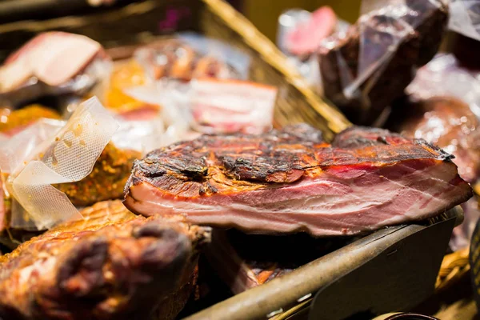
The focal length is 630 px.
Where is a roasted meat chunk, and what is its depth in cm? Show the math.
Position in the image: (297, 180)
Endpoints: (126, 185), (462, 180)
Span in the image = sqrt((462 - 126)^2 + (185 - 180)^2) = 336 px
Real span ≈ 23.5 cm
Depth = focal length * real span / span in the image = 630 * 23.5 / 336 = 44.1 cm
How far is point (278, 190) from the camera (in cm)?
43.6
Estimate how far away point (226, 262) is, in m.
0.473
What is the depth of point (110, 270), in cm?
36.3
